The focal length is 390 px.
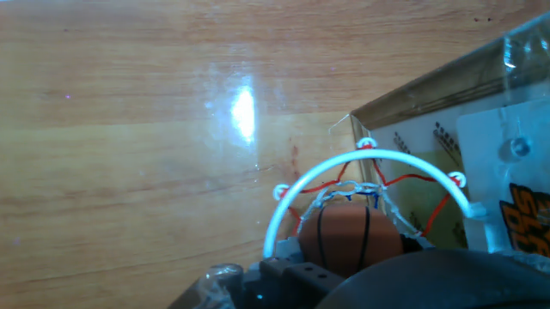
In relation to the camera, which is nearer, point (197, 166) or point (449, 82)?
point (449, 82)

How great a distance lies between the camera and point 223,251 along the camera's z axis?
1.616ft

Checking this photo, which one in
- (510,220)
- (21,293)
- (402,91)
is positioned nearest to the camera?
(510,220)

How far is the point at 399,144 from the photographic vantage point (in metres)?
0.396

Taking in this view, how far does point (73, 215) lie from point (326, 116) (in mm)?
341

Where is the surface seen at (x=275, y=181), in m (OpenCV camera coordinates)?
(-0.007, 0.031, 0.496)

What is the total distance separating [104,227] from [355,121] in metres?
0.341

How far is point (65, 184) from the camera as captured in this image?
486 millimetres

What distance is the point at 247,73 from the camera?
49.6 centimetres

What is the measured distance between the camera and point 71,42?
1.604 feet

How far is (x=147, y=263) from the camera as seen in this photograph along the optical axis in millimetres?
489

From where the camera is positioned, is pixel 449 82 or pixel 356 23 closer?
pixel 449 82

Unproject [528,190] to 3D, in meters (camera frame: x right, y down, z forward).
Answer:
(0.135, 0.018, 0.213)

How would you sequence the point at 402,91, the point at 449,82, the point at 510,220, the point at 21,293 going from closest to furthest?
the point at 510,220
the point at 449,82
the point at 402,91
the point at 21,293

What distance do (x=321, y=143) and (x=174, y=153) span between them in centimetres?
18.7

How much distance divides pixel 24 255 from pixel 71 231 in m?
0.065

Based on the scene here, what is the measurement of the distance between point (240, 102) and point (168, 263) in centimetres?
22.2

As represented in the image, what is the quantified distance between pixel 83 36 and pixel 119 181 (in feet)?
0.614

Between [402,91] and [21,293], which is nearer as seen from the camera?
[402,91]

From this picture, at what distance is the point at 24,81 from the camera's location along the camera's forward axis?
486mm

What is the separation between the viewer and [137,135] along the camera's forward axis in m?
0.491

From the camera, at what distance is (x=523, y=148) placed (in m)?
0.212

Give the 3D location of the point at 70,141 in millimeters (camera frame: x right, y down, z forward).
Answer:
(-262, -20, 487)
